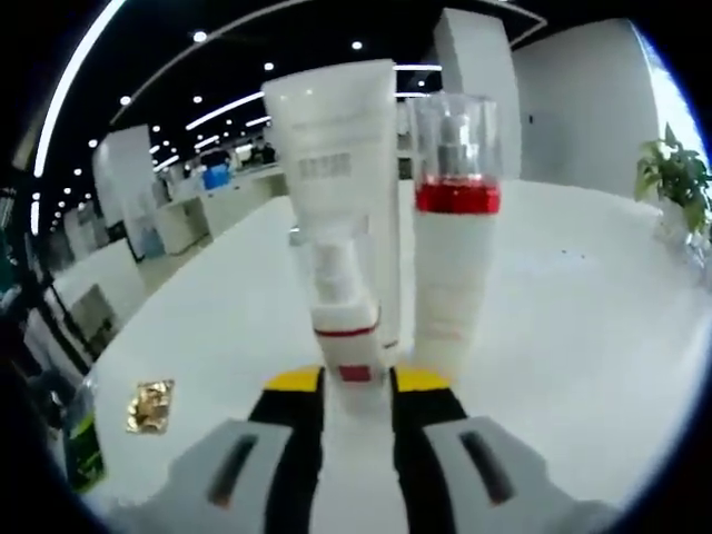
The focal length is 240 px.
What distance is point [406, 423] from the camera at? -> 0.066 m.
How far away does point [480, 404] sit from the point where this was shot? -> 0.119 m.
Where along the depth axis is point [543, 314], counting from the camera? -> 0.171 m.
